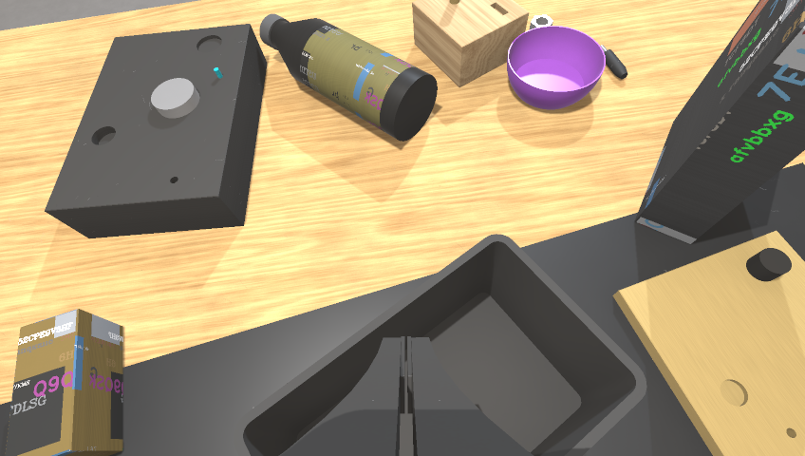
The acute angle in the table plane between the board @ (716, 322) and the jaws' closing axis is 71°.
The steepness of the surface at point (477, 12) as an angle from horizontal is 0°.
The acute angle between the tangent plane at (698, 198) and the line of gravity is 0°.
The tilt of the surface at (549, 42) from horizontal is 74°.
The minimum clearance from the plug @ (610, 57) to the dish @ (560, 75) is 22 millimeters.
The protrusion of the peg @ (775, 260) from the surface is 14 millimeters.
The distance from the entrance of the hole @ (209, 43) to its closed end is 4 millimeters.
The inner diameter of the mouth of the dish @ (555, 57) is 80 millimeters.
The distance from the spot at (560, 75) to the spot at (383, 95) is 179 millimeters.
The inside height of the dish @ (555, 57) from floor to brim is 29 millimeters.
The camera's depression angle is 62°.
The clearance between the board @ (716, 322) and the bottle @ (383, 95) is 203 millimeters.
